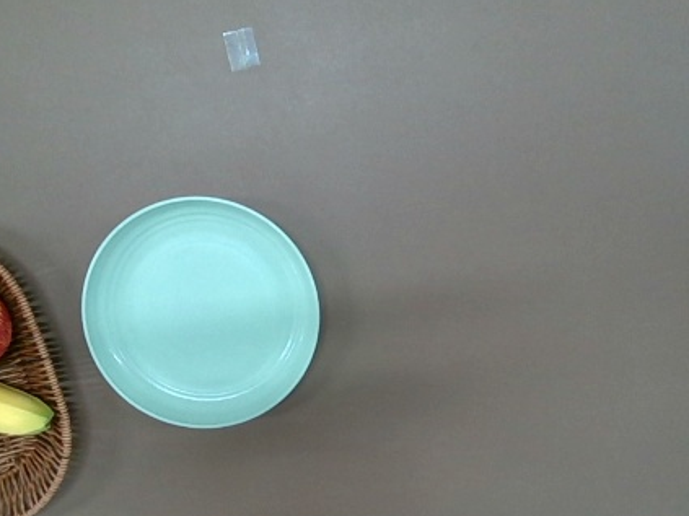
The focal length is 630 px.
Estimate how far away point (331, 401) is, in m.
0.568
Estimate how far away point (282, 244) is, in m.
0.523
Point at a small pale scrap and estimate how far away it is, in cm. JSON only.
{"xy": [241, 51], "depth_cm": 50.5}
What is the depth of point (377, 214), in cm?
53.3
